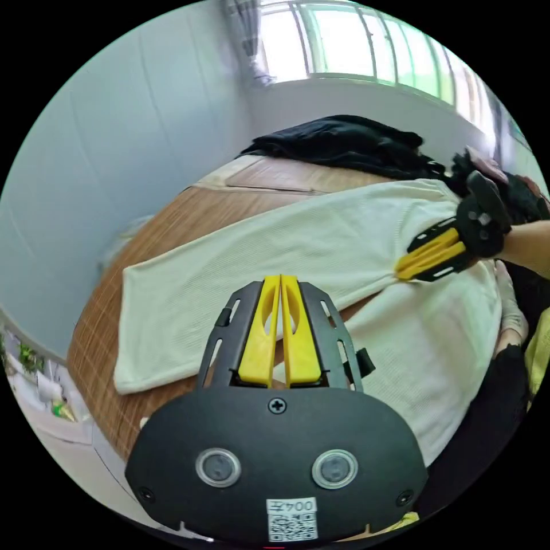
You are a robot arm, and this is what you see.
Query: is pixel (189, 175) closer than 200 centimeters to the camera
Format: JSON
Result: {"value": true}
